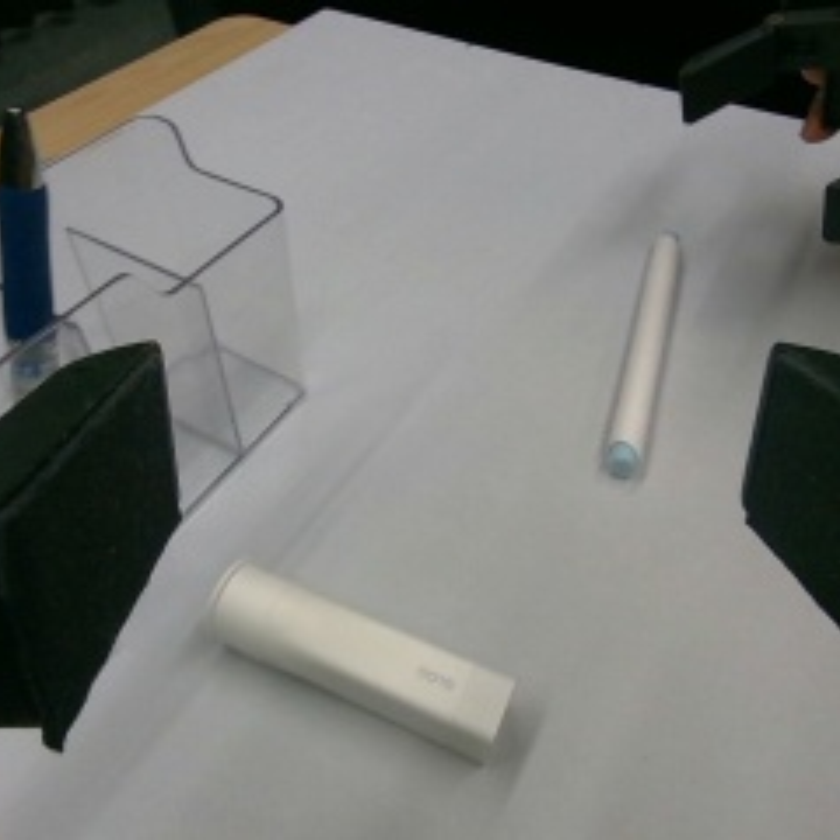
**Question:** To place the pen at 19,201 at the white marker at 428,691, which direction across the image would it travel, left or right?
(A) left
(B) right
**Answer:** (B) right

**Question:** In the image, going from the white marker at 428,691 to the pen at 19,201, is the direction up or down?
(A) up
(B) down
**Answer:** (A) up

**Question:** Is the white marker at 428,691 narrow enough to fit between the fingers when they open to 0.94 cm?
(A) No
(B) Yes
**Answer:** (A) No

